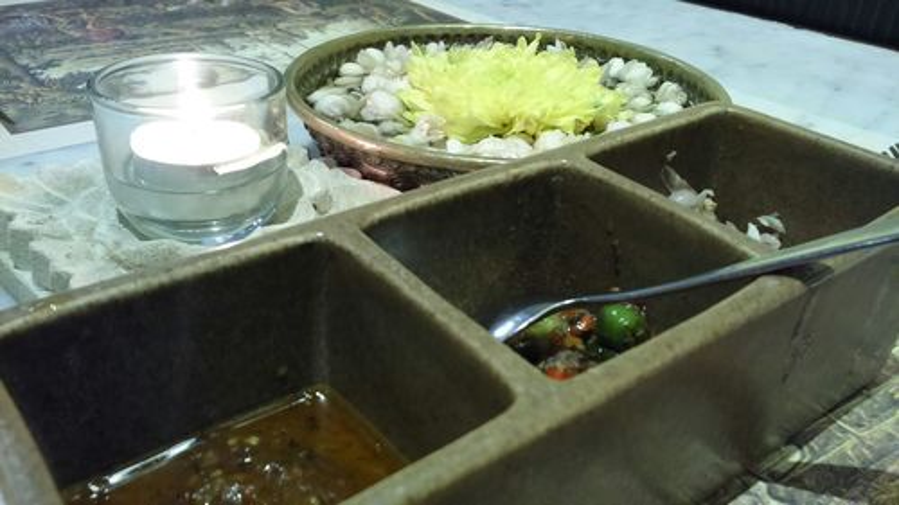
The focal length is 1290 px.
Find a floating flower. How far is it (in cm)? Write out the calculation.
Position in the image: (507, 90)
Opposite edges: (400, 92), (623, 97)
Span in the image = sqrt((623 - 400)^2 + (97 - 92)^2) = 223 px
Actual span: about 7.3 cm
Distance = focal length * actual span / span in the image = 1290 * 7.3 / 223 = 42.2 cm
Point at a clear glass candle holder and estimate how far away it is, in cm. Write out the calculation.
Position in the image: (193, 144)
Opposite edges: (99, 70), (274, 211)
Span in the image = sqrt((274 - 99)^2 + (211 - 70)^2) = 225 px
Actual span: about 6.4 cm
Distance = focal length * actual span / span in the image = 1290 * 6.4 / 225 = 36.7 cm
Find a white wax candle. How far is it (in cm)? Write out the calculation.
Position in the image: (195, 142)
Opposite edges: (132, 142), (261, 142)
Span in the image = 261 - 132 = 129 px
Actual span: about 3.7 cm
Distance = focal length * actual span / span in the image = 1290 * 3.7 / 129 = 37.0 cm
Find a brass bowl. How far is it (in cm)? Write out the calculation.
Position in the image: (437, 160)
Opposite edges: (301, 117), (711, 78)
Span in the image = sqrt((711 - 301)^2 + (117 - 78)^2) = 412 px
Actual span: about 12.6 cm
Distance = focal length * actual span / span in the image = 1290 * 12.6 / 412 = 39.5 cm
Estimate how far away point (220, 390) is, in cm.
30.2
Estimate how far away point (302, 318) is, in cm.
30.8
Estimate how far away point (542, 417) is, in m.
0.254
